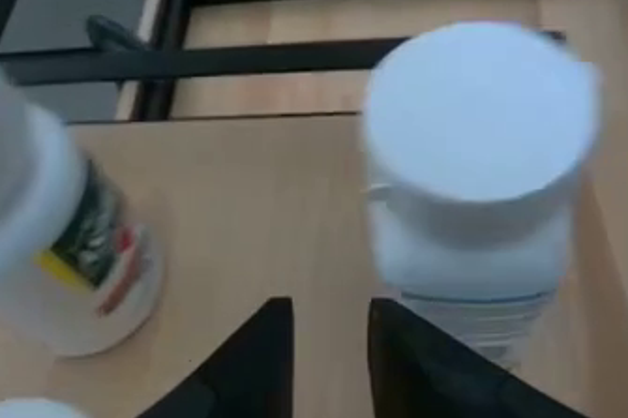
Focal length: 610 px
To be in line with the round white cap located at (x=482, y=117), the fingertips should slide 2 centimetres right.
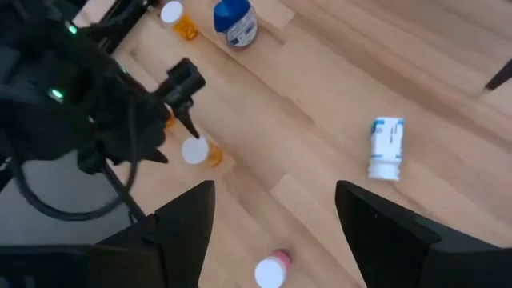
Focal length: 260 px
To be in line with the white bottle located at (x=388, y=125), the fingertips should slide 17 centimetres right.
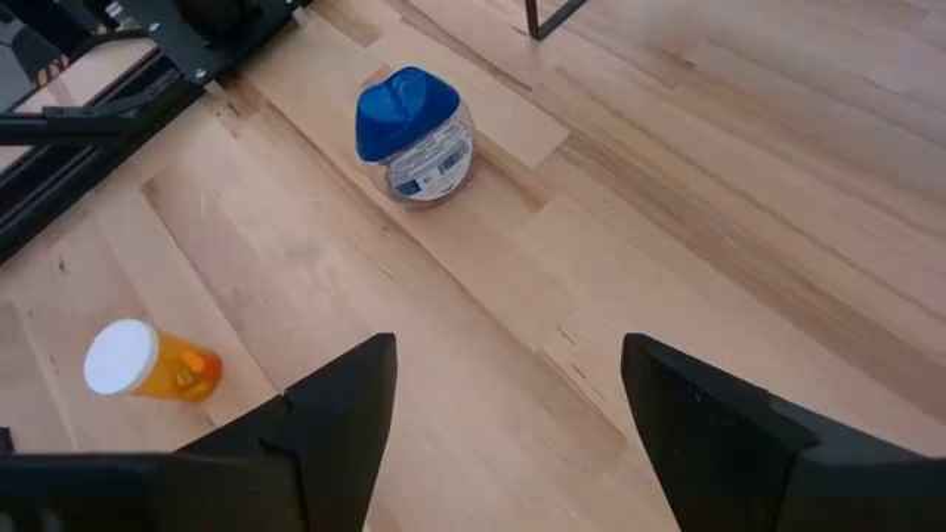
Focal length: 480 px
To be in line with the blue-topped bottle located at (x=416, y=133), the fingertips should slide 4 centimetres left.
